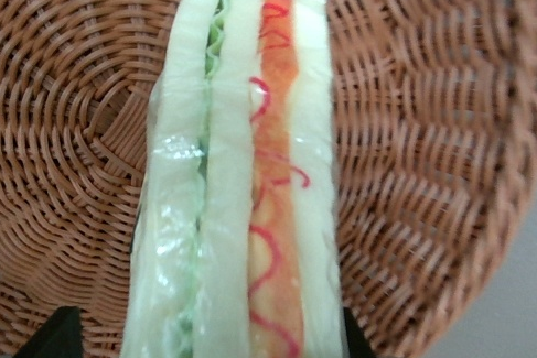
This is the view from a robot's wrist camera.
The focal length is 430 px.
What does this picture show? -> A sandwich in clear plastic wrapping, with green and orange fillings, sits in a round brown wicker basket.
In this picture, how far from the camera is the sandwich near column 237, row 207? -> 11.0 cm
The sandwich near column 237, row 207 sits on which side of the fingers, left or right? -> right
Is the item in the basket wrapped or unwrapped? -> Wrapped in clear plastic
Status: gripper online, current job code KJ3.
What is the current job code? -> The current job code is KJ3.
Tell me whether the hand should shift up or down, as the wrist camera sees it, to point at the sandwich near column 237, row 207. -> up
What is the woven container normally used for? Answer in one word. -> Holding
